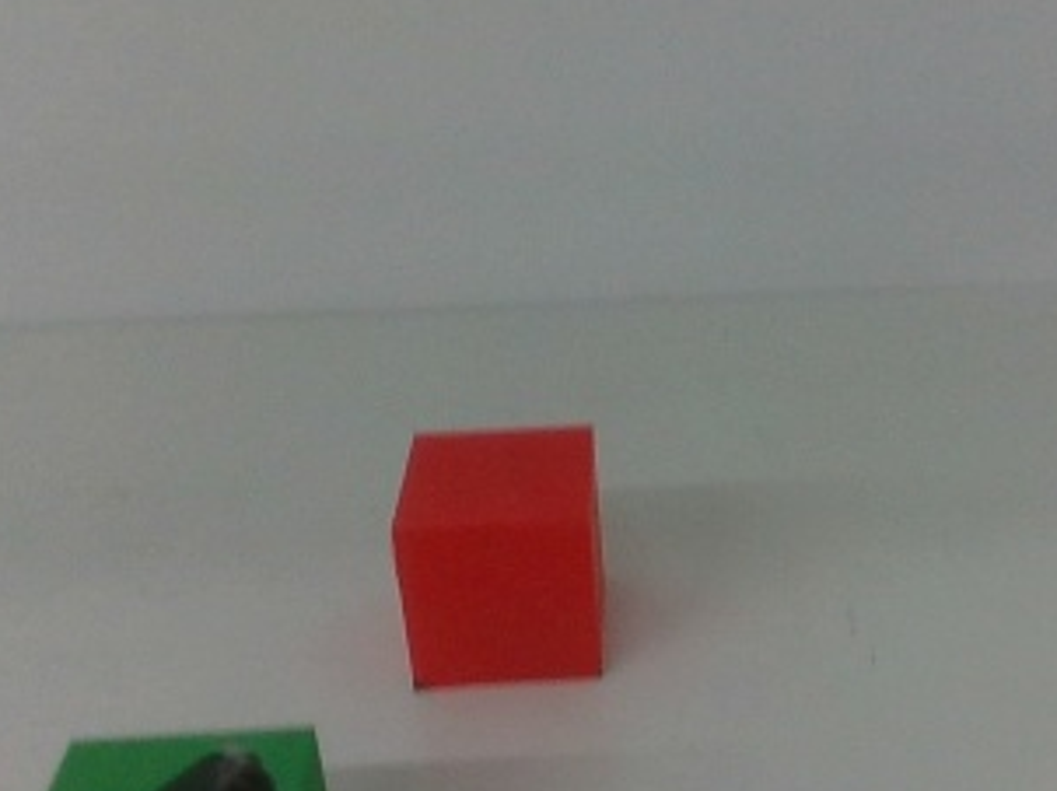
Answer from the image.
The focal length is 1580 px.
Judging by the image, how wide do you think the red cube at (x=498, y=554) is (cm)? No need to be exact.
5 centimetres
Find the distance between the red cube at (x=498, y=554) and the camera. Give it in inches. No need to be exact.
15 inches
